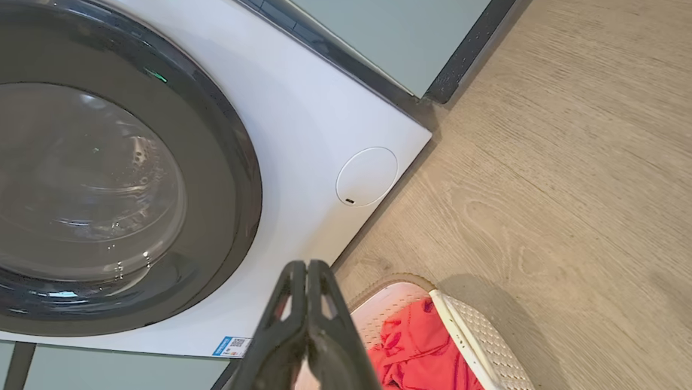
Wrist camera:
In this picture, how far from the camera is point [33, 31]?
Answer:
31.0 centimeters
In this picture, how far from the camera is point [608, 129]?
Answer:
47.5 centimeters
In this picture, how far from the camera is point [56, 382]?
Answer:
61.1 centimeters
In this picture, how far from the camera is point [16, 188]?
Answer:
42.3 centimeters
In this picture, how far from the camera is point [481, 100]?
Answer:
62.5 centimeters
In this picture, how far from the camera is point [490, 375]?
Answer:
33.8 centimeters
